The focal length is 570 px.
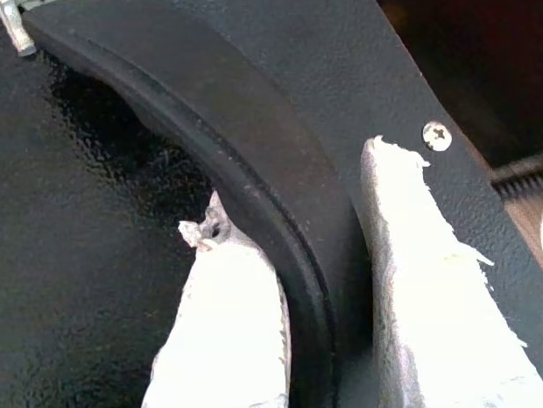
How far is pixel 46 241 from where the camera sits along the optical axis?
5.51 inches

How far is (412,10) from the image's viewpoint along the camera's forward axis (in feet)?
1.308

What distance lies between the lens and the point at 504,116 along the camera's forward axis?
15.53 inches

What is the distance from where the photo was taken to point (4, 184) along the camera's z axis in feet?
0.462

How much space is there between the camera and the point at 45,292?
13.6 centimetres

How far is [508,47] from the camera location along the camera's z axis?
358mm

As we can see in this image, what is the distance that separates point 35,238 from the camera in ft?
0.458

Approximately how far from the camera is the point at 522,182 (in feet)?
1.499
